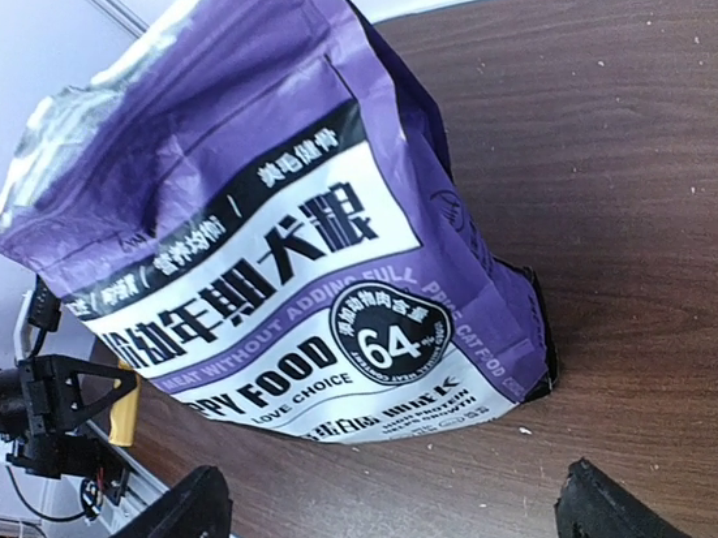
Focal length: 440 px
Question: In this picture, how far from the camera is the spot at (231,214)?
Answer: 6.5 inches

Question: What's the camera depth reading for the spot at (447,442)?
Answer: 12.6 inches

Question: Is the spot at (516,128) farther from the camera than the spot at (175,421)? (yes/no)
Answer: No

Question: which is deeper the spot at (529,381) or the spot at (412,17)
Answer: The spot at (412,17)

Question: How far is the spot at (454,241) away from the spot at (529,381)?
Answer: 4.9 inches

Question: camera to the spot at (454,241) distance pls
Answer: 6.9 inches

